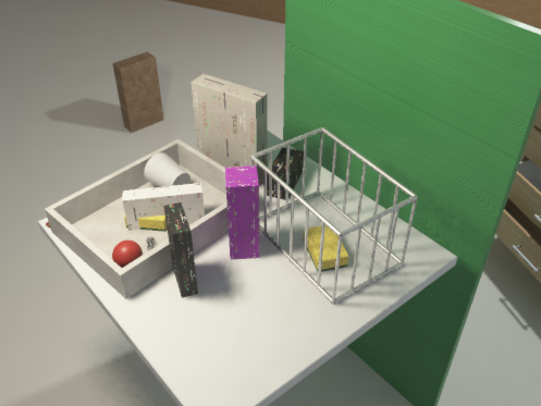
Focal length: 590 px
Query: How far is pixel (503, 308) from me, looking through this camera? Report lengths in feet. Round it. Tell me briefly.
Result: Somewhere near 8 ft.
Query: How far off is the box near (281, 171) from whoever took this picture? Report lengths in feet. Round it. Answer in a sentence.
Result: It's roughly 5 ft from the lens.
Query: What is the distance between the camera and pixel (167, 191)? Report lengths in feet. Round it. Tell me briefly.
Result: 5 ft, roughly.
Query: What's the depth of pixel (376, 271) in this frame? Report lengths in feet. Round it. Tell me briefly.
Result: Maybe 4 ft.
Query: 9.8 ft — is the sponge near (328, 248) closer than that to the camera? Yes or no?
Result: yes
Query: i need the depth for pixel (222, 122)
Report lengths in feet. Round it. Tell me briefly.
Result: 5 ft.
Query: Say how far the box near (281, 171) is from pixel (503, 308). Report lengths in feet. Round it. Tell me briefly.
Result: Best guess: 4 ft.
